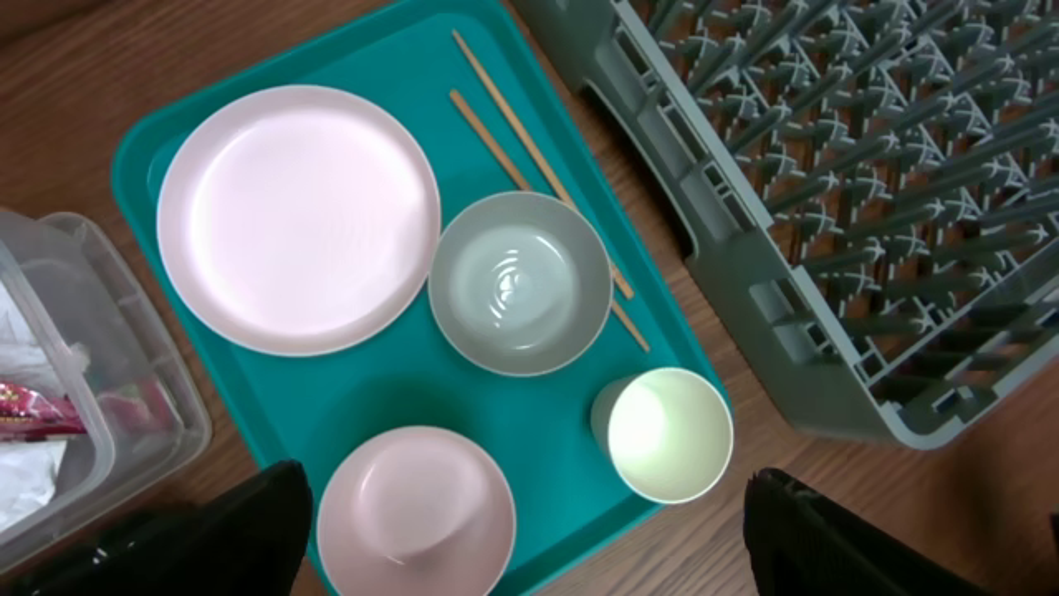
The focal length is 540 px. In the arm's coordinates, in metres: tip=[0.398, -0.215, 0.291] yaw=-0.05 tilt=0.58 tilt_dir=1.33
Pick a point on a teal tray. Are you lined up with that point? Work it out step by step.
Teal tray: pixel (310, 404)
Going straight down, the gripper lands at: (477, 393)
Error right in the image ~ -0.116 m
Error up in the image ~ -0.010 m
Image right, in the arm's axes = (cos(yaw), sin(yaw)) = (cos(-0.05), sin(-0.05)) = (0.999, -0.050)
Image up, in the arm's axes = (-sin(yaw), cos(yaw)) = (0.050, 0.999)
Move = error right * image right + error up * image up = -0.116 * (0.999, -0.050) + (-0.010) * (0.050, 0.999) = (-0.116, -0.004) m
Target = tip + move = (0.398, -0.215) + (-0.116, -0.004) = (0.282, -0.219) m
Distance to move = sqrt((-0.116)**2 + (-0.004)**2) = 0.116 m
Lined up (within 0.02 m)? 0.116 >= 0.02, so no
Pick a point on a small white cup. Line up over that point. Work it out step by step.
Small white cup: pixel (664, 431)
Going straight down, the gripper lands at: (477, 393)
Error right in the image ~ 0.122 m
Error up in the image ~ -0.023 m
Image right, in the arm's axes = (cos(yaw), sin(yaw)) = (cos(-0.05), sin(-0.05)) = (0.999, -0.050)
Image up, in the arm's axes = (-sin(yaw), cos(yaw)) = (0.050, 0.999)
Move = error right * image right + error up * image up = 0.122 * (0.999, -0.050) + (-0.023) * (0.050, 0.999) = (0.121, -0.029) m
Target = tip + move = (0.398, -0.215) + (0.121, -0.029) = (0.519, -0.244) m
Distance to move = sqrt(0.121**2 + (-0.029)**2) = 0.124 m
Lined up before the move (within 0.02 m)? 0.124 >= 0.02, so no
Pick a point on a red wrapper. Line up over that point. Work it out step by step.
Red wrapper: pixel (38, 416)
Going straight down, the gripper lands at: (477, 393)
Error right in the image ~ -0.257 m
Error up in the image ~ -0.014 m
Image right, in the arm's axes = (cos(yaw), sin(yaw)) = (cos(-0.05), sin(-0.05)) = (0.999, -0.050)
Image up, in the arm's axes = (-sin(yaw), cos(yaw)) = (0.050, 0.999)
Move = error right * image right + error up * image up = -0.257 * (0.999, -0.050) + (-0.014) * (0.050, 0.999) = (-0.257, -0.001) m
Target = tip + move = (0.398, -0.215) + (-0.257, -0.001) = (0.141, -0.216) m
Distance to move = sqrt((-0.257)**2 + (-0.001)**2) = 0.257 m
Lined up before the move (within 0.02 m)? 0.257 >= 0.02, so no
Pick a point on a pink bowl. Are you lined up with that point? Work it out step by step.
Pink bowl: pixel (417, 505)
Going straight down, the gripper lands at: (477, 393)
Error right in the image ~ -0.039 m
Error up in the image ~ -0.076 m
Image right, in the arm's axes = (cos(yaw), sin(yaw)) = (cos(-0.05), sin(-0.05)) = (0.999, -0.050)
Image up, in the arm's axes = (-sin(yaw), cos(yaw)) = (0.050, 0.999)
Move = error right * image right + error up * image up = -0.039 * (0.999, -0.050) + (-0.076) * (0.050, 0.999) = (-0.043, -0.074) m
Target = tip + move = (0.398, -0.215) + (-0.043, -0.074) = (0.355, -0.289) m
Distance to move = sqrt((-0.043)**2 + (-0.074)**2) = 0.086 m
Lined up (within 0.02 m)? 0.086 >= 0.02, so no
